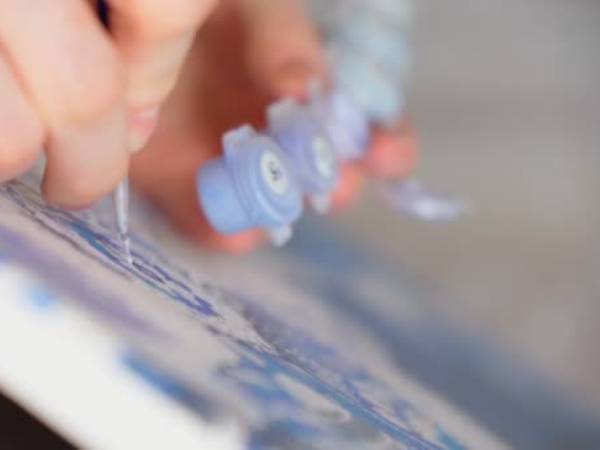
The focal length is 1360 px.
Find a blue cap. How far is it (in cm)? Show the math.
Position in the image: (250, 187)
Endpoints: (223, 137), (286, 241)
Size in the image = √((286 - 223)² + (241 - 137)²) = 122 px
Physical size ≈ 2.9 cm
Depth = focal length · physical size / size in the image = 1360 · 2.9 / 122 = 32.3 cm
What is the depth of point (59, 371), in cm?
22.4
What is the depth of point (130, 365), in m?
0.225
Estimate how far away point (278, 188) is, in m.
0.323
